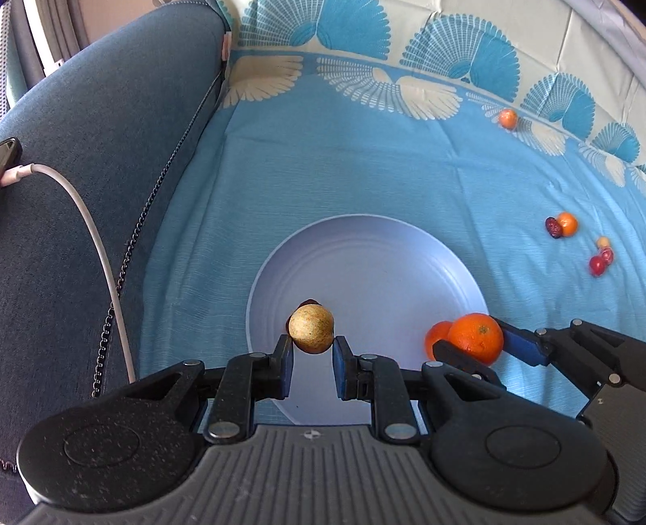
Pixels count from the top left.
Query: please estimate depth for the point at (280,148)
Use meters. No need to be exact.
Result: 0.34 m.
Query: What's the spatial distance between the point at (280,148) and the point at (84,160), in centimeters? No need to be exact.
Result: 23 cm.
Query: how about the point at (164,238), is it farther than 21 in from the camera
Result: No.
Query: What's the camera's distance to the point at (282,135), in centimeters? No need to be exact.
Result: 35 cm.
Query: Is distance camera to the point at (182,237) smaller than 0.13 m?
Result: No.
